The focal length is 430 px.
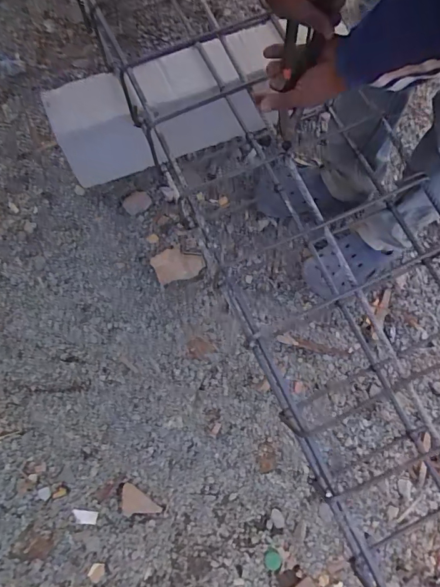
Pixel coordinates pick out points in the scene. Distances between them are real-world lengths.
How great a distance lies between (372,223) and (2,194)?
0.819 metres

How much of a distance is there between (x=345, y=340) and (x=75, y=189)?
2.260ft

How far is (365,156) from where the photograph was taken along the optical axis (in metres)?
0.760

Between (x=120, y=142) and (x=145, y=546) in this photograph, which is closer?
(x=145, y=546)

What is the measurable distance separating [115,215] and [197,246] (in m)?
0.205

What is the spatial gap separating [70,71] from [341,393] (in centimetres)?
100.9

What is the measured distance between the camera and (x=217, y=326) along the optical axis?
35.17 inches

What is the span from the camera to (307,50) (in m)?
0.545

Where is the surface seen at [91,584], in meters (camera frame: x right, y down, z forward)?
(-0.225, 0.511, 0.757)

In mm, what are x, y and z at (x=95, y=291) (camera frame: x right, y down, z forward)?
(-266, -3, 925)

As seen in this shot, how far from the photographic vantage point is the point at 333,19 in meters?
0.504

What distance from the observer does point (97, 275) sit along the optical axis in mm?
937

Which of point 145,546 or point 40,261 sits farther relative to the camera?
point 40,261

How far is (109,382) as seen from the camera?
0.868 metres

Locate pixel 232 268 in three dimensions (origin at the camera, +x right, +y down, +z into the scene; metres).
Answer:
(0.028, -0.054, 0.928)

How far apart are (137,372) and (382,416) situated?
0.499 m

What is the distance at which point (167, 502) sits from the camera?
80.4 centimetres

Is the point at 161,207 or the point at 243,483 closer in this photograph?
the point at 243,483

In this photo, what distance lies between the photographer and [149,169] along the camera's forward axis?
3.245 ft

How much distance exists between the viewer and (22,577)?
2.463 ft

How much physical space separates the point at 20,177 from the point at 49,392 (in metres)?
0.507
